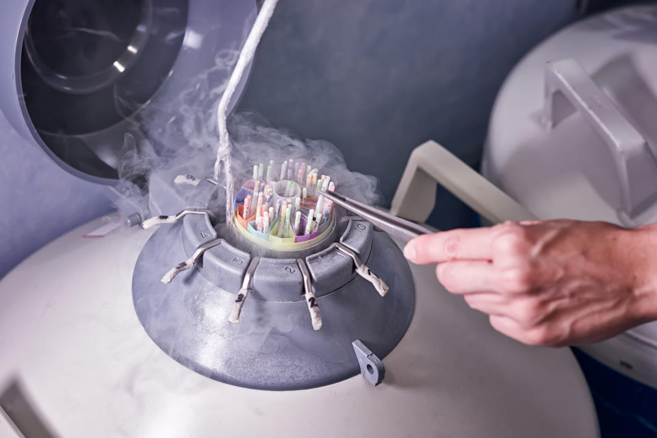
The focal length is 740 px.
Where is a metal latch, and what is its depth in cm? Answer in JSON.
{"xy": [369, 363], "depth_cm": 55.1}
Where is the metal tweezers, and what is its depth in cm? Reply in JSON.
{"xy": [380, 217], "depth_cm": 57.4}
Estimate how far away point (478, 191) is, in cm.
74.2
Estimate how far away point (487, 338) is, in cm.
62.1
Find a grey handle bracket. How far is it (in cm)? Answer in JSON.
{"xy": [454, 181], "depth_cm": 75.6}
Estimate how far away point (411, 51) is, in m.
0.94
